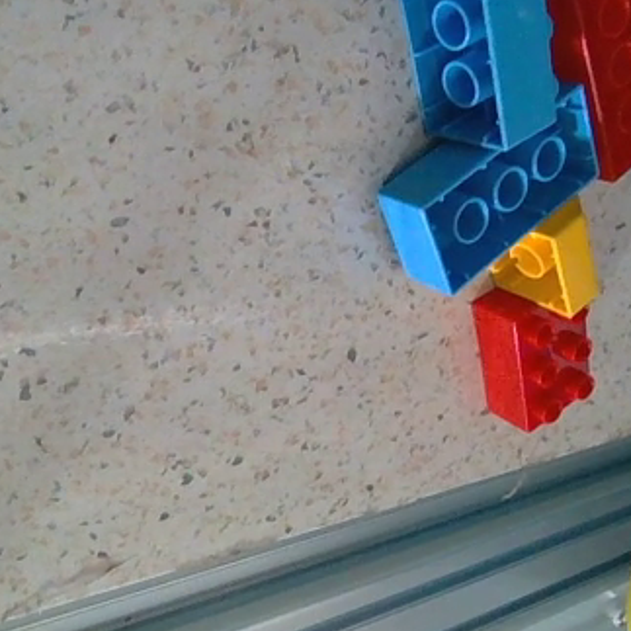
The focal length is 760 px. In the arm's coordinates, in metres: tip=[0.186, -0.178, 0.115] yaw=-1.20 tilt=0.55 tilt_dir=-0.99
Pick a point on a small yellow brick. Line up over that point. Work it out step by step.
Small yellow brick: at (547, 262)
Spot straight below the gripper: (18, 305)
Error right in the picture ≈ 0.153 m
Error up in the picture ≈ -0.008 m, ignoring height (the point only appears above the landing spot because of the viewpoint)
Picture right, in the arm's axes = (cos(yaw), sin(yaw)) = (cos(-1.20), sin(-1.20)) = (0.362, -0.932)
Picture up, in the arm's axes = (-sin(yaw), cos(yaw)) = (0.932, 0.362)
Move = error right · picture right + error up · picture up = 0.153 · (0.362, -0.932) + (-0.008) · (0.932, 0.362) = (0.048, -0.145) m
New position = tip + move = (0.186, -0.178) + (0.048, -0.145) = (0.234, -0.323) m
Length of the move = √(0.048² + (-0.145)²) = 0.153 m
Lined up before moving (within 0.02 m)? 0.153 ≥ 0.02, so no
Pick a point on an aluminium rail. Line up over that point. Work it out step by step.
Aluminium rail: at (393, 571)
Spot straight below the gripper: (18, 305)
Error right in the picture ≈ 0.128 m
Error up in the picture ≈ -0.135 m
Picture right, in the arm's axes = (cos(yaw), sin(yaw)) = (cos(-1.20), sin(-1.20)) = (0.362, -0.932)
Picture up, in the arm's axes = (-sin(yaw), cos(yaw)) = (0.932, 0.362)
Move = error right · picture right + error up · picture up = 0.128 · (0.362, -0.932) + (-0.135) · (0.932, 0.362) = (-0.079, -0.168) m
New position = tip + move = (0.186, -0.178) + (-0.079, -0.168) = (0.107, -0.346) m
Length of the move = √((-0.079)² + (-0.168)²) = 0.186 m
Lined up before moving (within 0.02 m)? 0.186 ≥ 0.02, so no
